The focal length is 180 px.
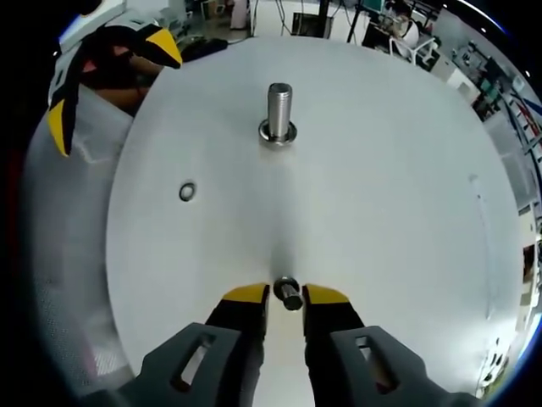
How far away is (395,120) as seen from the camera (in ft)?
0.658

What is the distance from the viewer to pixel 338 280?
0.444 ft

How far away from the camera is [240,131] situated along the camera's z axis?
0.588 feet

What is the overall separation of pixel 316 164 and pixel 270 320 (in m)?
0.146

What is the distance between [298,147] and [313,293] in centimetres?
13.7

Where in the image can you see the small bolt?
[288, 293]

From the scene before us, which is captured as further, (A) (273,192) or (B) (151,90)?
(B) (151,90)

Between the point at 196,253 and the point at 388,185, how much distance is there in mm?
199

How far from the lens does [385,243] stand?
146 millimetres

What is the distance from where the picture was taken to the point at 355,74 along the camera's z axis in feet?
0.778

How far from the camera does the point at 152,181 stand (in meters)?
0.158

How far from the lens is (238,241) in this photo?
143 mm

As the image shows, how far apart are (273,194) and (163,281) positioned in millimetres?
129

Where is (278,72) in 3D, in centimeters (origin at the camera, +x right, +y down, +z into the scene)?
(-0.1, -20.9, 22.2)

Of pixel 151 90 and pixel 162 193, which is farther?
pixel 151 90

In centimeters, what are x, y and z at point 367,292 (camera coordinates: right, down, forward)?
(7.8, 7.6, 13.1)

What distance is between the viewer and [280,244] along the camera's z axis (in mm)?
144

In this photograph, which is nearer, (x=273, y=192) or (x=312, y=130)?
(x=273, y=192)
